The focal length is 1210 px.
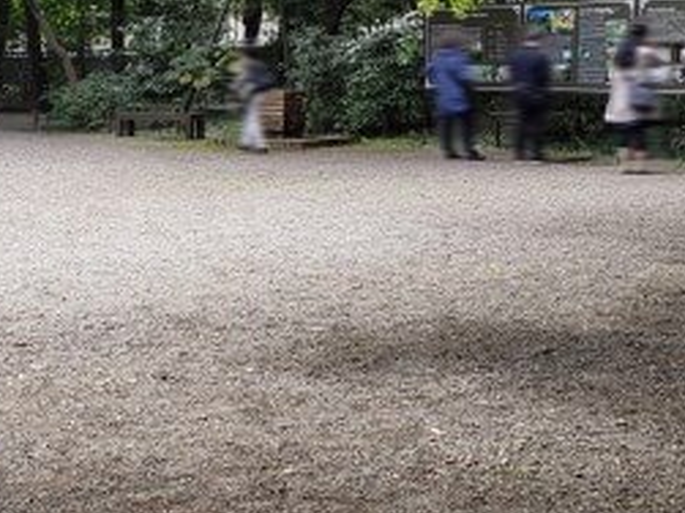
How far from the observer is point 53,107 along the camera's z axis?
2491 centimetres

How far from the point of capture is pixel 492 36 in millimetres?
17923

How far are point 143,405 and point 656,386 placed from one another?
7.56 ft

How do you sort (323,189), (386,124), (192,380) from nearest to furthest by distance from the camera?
(192,380), (323,189), (386,124)

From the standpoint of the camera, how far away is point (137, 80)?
2361 centimetres

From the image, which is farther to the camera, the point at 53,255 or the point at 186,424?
the point at 53,255

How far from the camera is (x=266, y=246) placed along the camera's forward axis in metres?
9.41

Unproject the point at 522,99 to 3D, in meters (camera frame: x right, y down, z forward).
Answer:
(2.23, -1.98, 15.44)

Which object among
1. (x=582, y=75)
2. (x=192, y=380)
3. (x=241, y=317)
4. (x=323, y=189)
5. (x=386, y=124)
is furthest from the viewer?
(x=386, y=124)

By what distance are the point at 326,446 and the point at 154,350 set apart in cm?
167

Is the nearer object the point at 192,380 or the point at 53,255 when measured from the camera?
the point at 192,380

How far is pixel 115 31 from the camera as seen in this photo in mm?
29312

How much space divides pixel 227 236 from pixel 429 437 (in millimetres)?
5249

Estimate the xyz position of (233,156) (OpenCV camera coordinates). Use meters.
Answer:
(-1.59, -1.45, 17.51)

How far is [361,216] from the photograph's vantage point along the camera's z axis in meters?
11.0

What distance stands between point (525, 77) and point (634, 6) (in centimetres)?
224

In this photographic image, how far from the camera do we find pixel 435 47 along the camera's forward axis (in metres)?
18.3

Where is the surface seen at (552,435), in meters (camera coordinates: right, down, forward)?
(0.81, 0.69, 5.01)

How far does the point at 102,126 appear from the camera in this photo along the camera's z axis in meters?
23.9

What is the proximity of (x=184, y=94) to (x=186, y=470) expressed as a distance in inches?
740

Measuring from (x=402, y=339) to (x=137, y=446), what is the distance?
2089 millimetres

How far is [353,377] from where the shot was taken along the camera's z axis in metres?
5.77

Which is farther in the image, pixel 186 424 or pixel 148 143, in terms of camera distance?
pixel 148 143
